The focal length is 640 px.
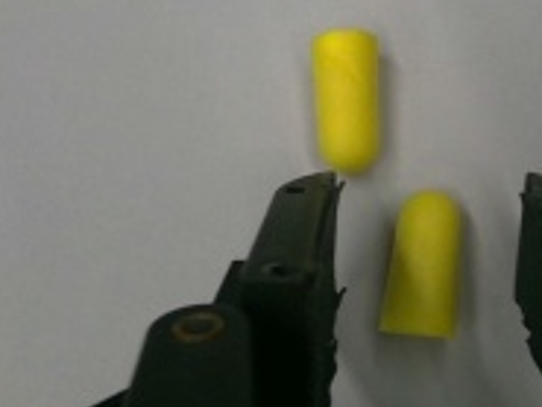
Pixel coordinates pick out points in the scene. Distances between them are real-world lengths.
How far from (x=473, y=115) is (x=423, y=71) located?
13mm

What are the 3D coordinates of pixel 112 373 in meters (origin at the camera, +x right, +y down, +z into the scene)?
(-0.028, 0.030, 0.121)

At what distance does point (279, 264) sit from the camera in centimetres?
7.0

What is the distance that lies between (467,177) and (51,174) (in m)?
0.079

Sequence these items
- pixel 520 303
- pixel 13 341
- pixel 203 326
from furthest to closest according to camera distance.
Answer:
pixel 13 341 > pixel 520 303 > pixel 203 326

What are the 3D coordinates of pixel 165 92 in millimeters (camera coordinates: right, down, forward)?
(-20, -22, 128)

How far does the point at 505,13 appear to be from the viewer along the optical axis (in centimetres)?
11.6

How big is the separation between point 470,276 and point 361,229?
21 mm

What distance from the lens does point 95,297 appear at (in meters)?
0.124

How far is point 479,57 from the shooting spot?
4.55 inches

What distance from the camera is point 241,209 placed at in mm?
121

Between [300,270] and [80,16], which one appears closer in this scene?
[300,270]

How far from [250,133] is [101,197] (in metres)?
0.031

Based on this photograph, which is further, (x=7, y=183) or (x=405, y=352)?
(x=7, y=183)

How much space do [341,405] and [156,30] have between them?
8.0 cm

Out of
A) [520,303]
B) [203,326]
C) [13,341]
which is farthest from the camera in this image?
[13,341]

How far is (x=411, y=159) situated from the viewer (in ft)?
0.377

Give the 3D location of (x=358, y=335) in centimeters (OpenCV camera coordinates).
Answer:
(1.6, 2.3, 11.2)

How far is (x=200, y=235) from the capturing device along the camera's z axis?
0.398 feet

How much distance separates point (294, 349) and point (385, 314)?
39 mm

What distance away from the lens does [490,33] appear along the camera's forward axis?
11.6cm

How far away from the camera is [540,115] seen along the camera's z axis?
111 millimetres
